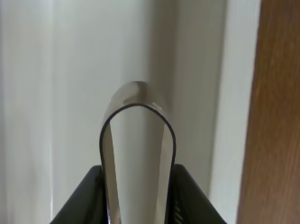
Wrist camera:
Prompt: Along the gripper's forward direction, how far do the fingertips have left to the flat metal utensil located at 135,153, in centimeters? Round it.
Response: 7 centimeters

